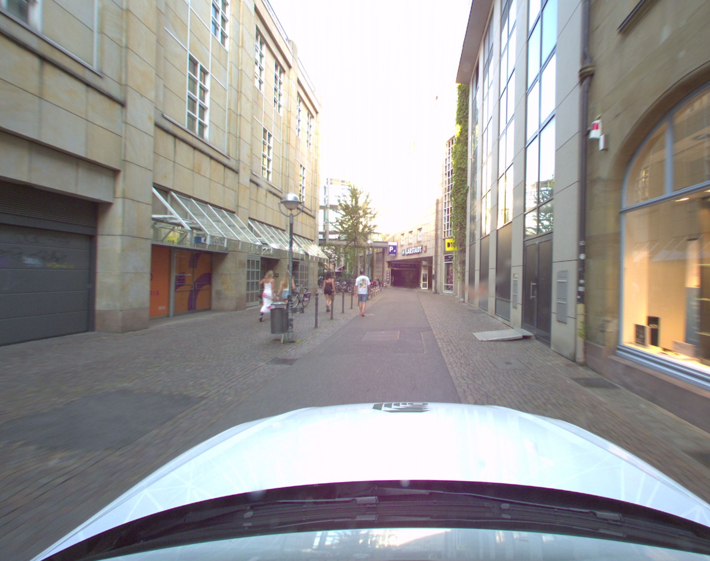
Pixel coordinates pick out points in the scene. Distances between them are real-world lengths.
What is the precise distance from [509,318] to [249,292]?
11.2 meters

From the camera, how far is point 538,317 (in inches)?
283

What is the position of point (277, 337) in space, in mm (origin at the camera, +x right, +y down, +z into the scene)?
(-1855, 1397, 8814)

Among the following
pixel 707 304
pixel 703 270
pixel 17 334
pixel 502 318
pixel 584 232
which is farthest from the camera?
pixel 502 318

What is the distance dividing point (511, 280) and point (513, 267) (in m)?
0.42

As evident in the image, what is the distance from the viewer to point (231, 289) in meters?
14.1

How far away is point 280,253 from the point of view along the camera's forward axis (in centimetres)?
1564

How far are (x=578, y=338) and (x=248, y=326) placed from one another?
8664 mm

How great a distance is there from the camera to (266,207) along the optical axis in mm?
16761

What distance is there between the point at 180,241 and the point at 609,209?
13.6m

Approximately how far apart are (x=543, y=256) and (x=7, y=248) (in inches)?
423

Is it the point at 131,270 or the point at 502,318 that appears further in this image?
the point at 502,318

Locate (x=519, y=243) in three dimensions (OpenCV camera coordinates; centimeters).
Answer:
(447, -97, 864)

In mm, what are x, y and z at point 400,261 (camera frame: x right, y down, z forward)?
(6115, -2353, 42709)

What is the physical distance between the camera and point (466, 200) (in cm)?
1850

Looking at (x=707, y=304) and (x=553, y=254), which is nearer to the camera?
(x=707, y=304)

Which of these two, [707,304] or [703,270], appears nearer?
[703,270]

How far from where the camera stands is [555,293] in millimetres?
6325

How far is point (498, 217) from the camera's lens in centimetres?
1135

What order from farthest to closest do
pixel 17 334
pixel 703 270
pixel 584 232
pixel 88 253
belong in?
pixel 88 253
pixel 17 334
pixel 584 232
pixel 703 270

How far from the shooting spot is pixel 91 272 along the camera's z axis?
908 cm

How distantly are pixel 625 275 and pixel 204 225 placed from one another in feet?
36.3

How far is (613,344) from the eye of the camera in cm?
479
